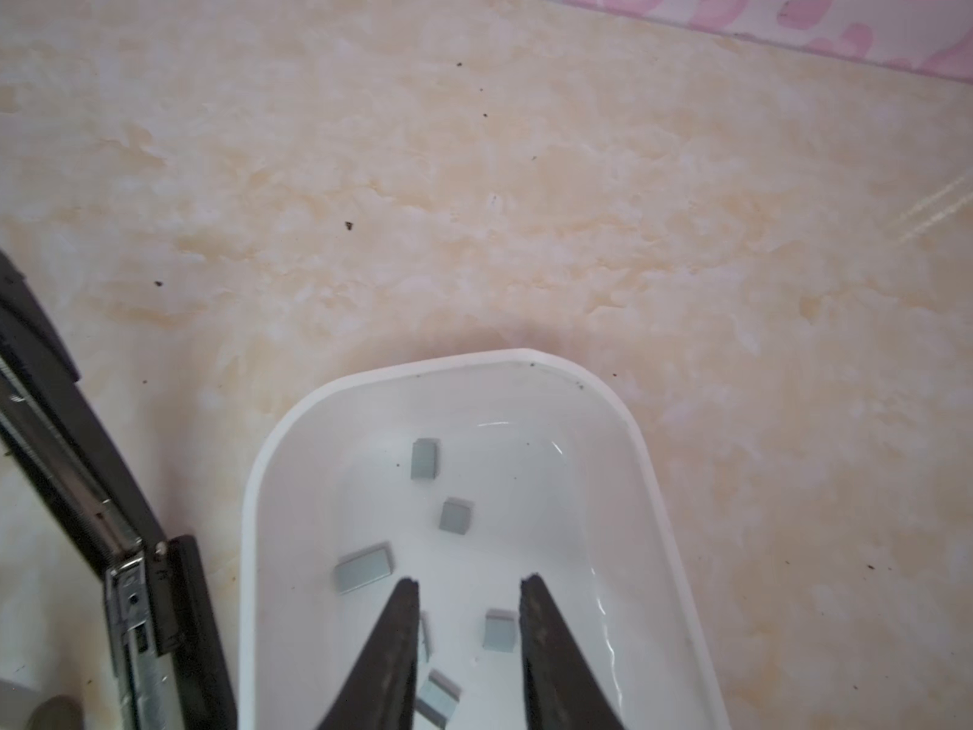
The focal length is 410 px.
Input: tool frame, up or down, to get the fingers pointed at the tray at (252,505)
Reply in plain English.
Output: For pointing at the tray at (252,505), the required vertical shift in the tool frame is down.
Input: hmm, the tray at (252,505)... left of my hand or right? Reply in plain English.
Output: The side of the gripper that the tray at (252,505) is on is the left.
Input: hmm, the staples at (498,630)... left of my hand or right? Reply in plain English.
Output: The side of the gripper that the staples at (498,630) is on is the right.
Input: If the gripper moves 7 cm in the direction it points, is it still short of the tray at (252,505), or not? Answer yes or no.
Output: no
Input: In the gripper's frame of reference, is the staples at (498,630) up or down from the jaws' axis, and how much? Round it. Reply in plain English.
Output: The gripper's vertical error to the staples at (498,630), expressed in its own frame, is 11 cm down.
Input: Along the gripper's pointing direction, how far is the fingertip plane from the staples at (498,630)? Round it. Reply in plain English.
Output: Projected onto the approach axis, the distance from the fingertips to the staples at (498,630) comes to 6 cm.
